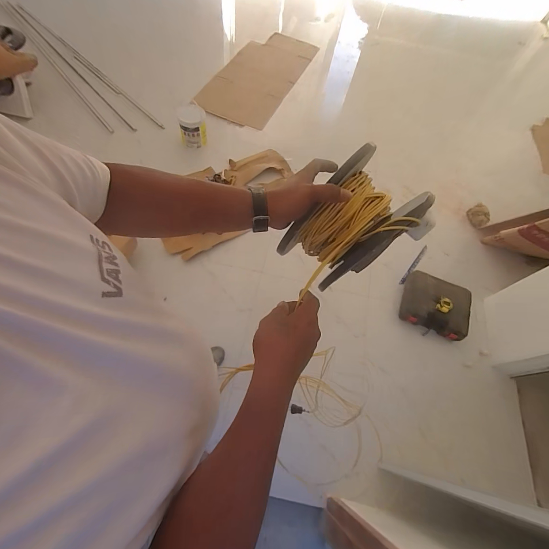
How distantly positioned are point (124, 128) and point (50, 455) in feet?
9.069

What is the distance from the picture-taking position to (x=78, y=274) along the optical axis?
23.8 cm

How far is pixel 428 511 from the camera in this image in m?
1.205

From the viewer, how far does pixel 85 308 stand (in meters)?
0.233

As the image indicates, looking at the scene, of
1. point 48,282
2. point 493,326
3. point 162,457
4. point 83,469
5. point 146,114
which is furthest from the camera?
point 146,114

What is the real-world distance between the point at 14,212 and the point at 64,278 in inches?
2.19

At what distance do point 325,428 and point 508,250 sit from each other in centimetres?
178.0

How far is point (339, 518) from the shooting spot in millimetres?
982

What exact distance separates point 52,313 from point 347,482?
4.714 ft

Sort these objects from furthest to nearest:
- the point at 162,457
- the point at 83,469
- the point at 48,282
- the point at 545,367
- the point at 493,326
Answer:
the point at 493,326
the point at 545,367
the point at 162,457
the point at 48,282
the point at 83,469

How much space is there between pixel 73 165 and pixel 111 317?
177mm

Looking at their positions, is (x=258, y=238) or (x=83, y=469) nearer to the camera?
(x=83, y=469)

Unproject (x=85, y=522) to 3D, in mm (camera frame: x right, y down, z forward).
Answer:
(-119, 157, 183)

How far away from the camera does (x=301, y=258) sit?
1.608 metres

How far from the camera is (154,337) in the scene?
12.03 inches

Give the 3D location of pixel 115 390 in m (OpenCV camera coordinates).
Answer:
(-0.128, 0.094, 0.234)

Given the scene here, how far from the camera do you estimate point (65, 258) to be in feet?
0.767

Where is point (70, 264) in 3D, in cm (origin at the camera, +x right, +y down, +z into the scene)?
(-16.6, -0.8, 23.6)

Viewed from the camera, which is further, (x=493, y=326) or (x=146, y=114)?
(x=146, y=114)

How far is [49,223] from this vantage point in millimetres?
231

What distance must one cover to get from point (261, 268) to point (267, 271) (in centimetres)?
4.0

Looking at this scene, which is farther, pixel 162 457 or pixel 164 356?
pixel 164 356

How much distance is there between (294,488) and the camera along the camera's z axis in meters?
1.211
